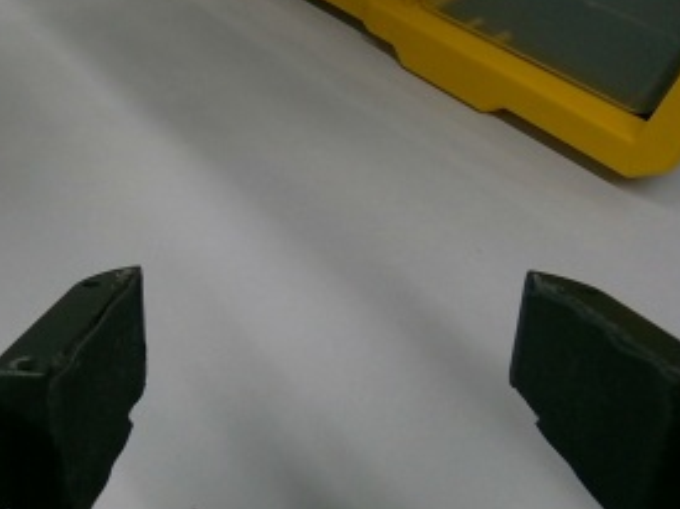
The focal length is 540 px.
Camera-wise, the spot at [122, 223] or the spot at [97, 376], which is closer?
spot at [97, 376]

Check whether the distance from the camera to the spot at [342, 216] exceeds 300 millimetres. (Y/N)
N

Judge whether the spot at [451, 3] lies more than 600 millimetres away from the camera. (Y/N)
N

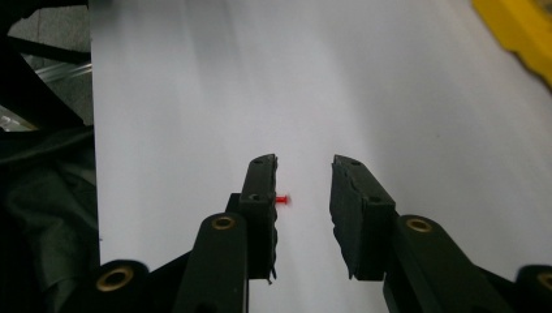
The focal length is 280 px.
Camera-wise, the spot at [296, 213] or the spot at [107, 34], which is closer?
spot at [296, 213]

Check whether the distance from the camera to the spot at [107, 136] exceeds 500 millimetres. (Y/N)
N

Judge whether the spot at [305, 236] lies more than 450 millimetres away from the camera. (Y/N)
N

